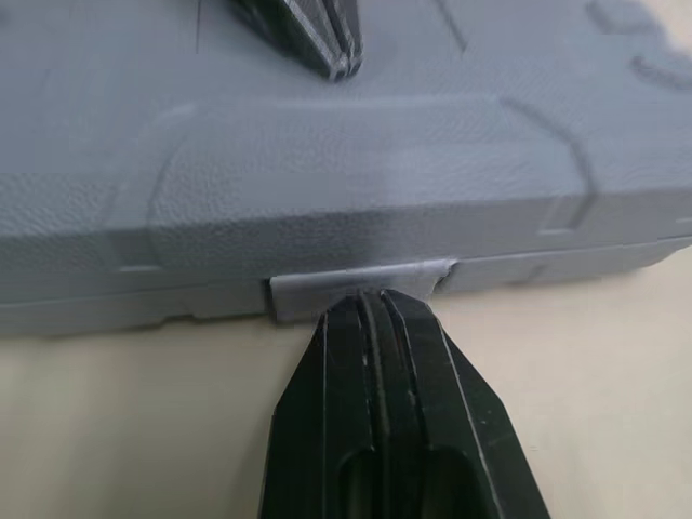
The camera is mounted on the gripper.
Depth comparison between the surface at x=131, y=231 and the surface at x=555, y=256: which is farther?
the surface at x=555, y=256

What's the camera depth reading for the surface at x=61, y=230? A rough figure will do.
7 cm

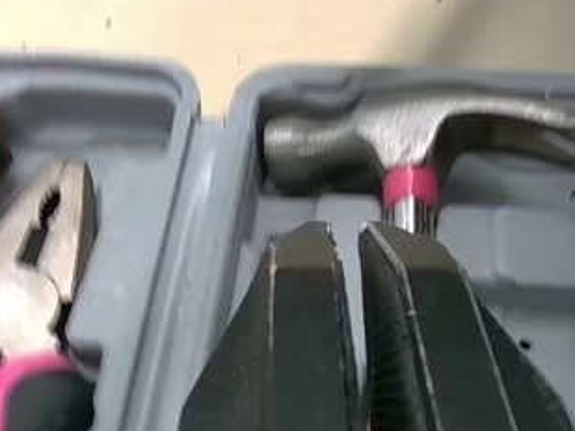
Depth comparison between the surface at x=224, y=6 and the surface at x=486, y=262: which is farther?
the surface at x=224, y=6

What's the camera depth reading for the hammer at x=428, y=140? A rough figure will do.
17 cm

